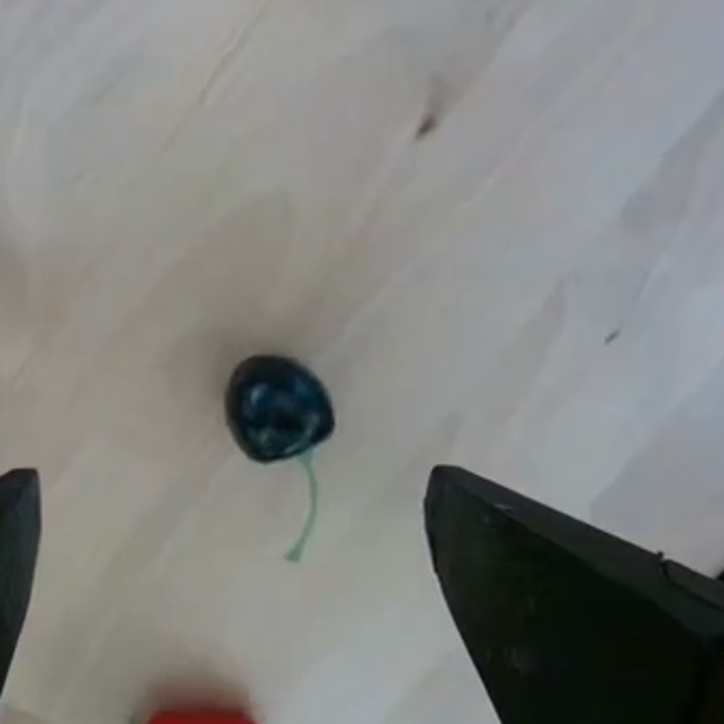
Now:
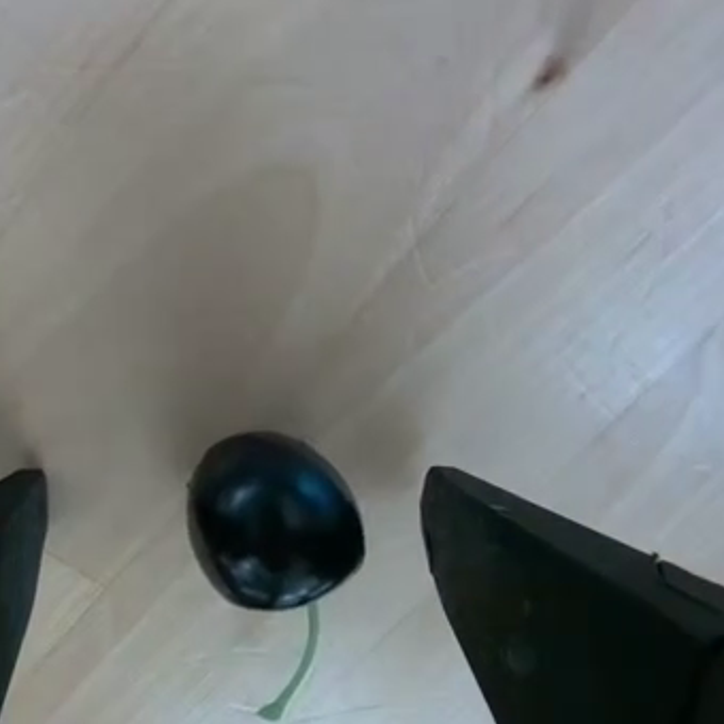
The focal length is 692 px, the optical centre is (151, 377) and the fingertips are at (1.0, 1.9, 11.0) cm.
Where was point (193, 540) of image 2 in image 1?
[229, 424]
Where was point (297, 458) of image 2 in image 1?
[291, 369]
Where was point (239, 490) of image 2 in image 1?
[255, 389]
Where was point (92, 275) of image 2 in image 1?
[158, 265]
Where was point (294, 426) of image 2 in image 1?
[289, 354]
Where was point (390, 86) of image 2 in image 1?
[330, 142]
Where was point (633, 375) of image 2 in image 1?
[517, 312]
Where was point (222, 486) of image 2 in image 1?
[244, 388]
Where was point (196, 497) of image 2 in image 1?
[229, 398]
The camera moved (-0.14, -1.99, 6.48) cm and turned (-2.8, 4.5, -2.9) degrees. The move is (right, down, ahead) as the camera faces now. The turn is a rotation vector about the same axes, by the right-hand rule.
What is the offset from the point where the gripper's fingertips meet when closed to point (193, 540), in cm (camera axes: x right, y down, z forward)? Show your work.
In image 1: (229, 424)
Lens distortion: small
Corrected for the turn = (229, 424) rotated by (2.8, -4.5, 2.9) degrees = (173, 392)
Parallax in y = 392 - 540 = -148 px
Pixels from centre = 392 - 377 = 15 px
Depth = (focal length * move down - pixels from centre * move ahead) / parallax = (692 * (-1.99) - 15 * 6.48) / (-148) = (-1377.08 - 97.2) / (-148) = -1474.28 / (-148) = 10.0 cm
Right of the camera = (x - centre x) * depth / focal length = (193 - 151) * 10.0 / 692 = 0.6 cm
Down from the camera = (y - centre y) * depth / focal length = (540 - 377) * 10.0 / 692 = 2.4 cm
Offset = (right, down, depth) - fingertips = (0.6, 2.4, 10.0) - (1.0, 1.9, 11.0) = (-0.4, 0.5, -1.0) cm
Would the fingertips close on that exact spot? yes
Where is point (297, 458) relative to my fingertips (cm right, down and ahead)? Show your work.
In image 1: (291, 369)
Lens distortion: small
Corrected for the turn = (291, 369) rotated by (2.8, -4.5, 2.9) degrees = (236, 341)
Parallax in y = 341 - 458 = -117 px
Pixels from centre = 341 - 377 = -36 px
Depth = (focal length * move down - pixels from centre * move ahead) / parallax = (692 * (-1.99) - (-36) * 6.48) / (-117) = (-1377.08 - (-233.28)) / (-117) = -1143.8 / (-117) = 9.8 cm
Right of the camera = (x - centre x) * depth / focal length = (297 - 151) * 9.8 / 692 = 2.1 cm
Down from the camera = (y - centre y) * depth / focal length = (458 - 377) * 9.8 / 692 = 1.1 cm
Offset = (right, down, depth) - fingertips = (2.1, 1.1, 9.8) - (1.0, 1.9, 11.0) = (1.1, -0.8, -1.2) cm
Would the fingertips close on that exact spot? maybe
